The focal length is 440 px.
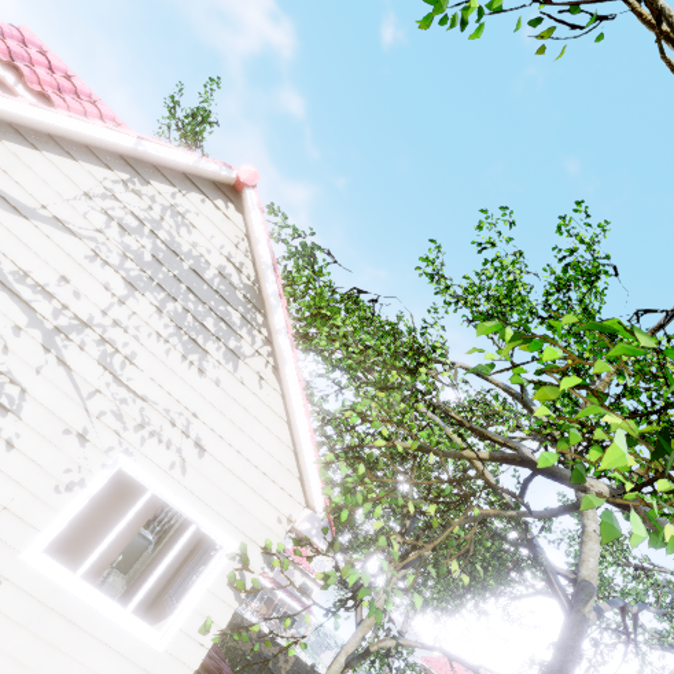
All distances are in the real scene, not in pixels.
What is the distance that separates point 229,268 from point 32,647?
4990 mm

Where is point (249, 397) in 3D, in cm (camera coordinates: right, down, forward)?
(-127, 87, 649)

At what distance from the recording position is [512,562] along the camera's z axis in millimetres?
18930

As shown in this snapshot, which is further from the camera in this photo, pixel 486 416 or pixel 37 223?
pixel 486 416

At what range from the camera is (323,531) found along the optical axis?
6.37 meters

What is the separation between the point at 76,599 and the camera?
526 cm

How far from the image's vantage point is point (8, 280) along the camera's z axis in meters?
5.43

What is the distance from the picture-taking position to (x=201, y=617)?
19.0ft

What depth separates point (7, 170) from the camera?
18.3 ft

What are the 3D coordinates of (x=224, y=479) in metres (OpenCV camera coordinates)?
(-1.53, 1.94, 6.17)

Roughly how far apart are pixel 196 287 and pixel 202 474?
2.59 meters

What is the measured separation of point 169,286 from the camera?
6.24 meters

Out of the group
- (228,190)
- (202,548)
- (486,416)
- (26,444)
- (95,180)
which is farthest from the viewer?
(486,416)

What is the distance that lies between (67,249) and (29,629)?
4.37 m

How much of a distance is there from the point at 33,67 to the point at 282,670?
29.0 metres

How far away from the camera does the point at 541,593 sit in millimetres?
17020

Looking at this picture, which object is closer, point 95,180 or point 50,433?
point 50,433

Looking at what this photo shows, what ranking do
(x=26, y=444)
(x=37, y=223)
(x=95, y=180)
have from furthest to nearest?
(x=95, y=180), (x=37, y=223), (x=26, y=444)

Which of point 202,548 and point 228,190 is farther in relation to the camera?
point 202,548

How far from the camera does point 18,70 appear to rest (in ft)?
20.5

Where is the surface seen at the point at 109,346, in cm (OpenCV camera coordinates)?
(-294, 11, 580)

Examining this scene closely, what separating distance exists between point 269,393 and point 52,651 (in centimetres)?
371

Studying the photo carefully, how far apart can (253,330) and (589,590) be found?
14921 mm
